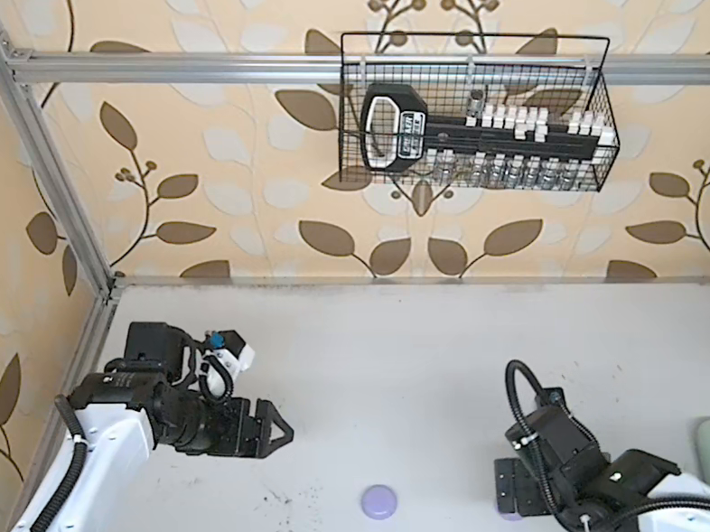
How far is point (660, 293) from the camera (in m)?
1.228
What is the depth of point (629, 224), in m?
1.169
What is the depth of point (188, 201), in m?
1.126
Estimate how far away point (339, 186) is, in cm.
110.5
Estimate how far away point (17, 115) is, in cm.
97.8
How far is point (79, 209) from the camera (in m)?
1.144
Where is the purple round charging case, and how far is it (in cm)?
(378, 501), 94.1 cm
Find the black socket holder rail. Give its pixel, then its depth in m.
(400, 131), 0.850 m
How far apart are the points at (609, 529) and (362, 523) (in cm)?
42.5
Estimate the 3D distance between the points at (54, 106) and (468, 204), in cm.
66.6
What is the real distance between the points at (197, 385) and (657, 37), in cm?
76.6
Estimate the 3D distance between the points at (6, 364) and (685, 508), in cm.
91.4
